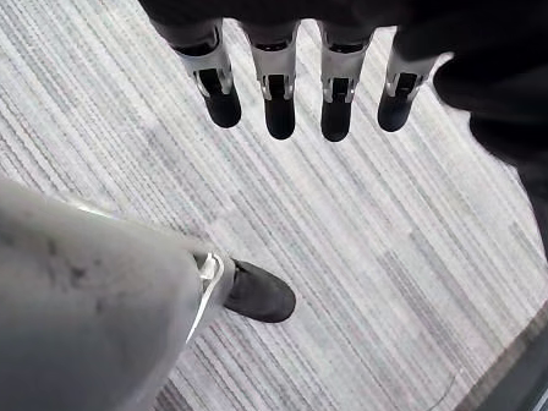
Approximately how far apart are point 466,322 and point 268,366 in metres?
0.33

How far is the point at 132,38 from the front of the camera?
0.57m

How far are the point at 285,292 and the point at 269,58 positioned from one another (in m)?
0.41

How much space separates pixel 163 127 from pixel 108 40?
14.1 centimetres

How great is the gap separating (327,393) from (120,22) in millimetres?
600

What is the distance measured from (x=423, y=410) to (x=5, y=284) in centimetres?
60.1

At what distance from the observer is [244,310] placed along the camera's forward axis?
0.48 m

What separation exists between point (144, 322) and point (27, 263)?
50mm

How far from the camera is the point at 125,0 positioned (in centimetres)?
58.0

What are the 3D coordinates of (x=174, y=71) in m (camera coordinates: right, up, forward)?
(-0.141, 0.193, 0.572)

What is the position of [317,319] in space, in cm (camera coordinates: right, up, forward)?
(6.4, -16.7, 53.2)

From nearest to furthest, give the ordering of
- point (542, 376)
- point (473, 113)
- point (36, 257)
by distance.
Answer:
point (473, 113)
point (36, 257)
point (542, 376)

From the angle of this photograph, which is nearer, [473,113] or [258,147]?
[473,113]

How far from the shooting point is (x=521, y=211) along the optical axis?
64.7cm

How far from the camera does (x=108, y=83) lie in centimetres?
55.1

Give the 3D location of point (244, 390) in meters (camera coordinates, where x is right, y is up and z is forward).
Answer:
(-0.038, -0.246, 0.493)

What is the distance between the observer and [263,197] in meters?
0.56

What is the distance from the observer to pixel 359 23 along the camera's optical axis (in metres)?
0.09

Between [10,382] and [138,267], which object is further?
[138,267]

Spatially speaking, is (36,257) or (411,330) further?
(411,330)

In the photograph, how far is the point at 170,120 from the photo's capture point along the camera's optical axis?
1.823ft

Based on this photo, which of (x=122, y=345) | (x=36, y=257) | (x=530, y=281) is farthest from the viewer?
(x=530, y=281)

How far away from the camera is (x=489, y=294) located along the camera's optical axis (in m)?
0.59
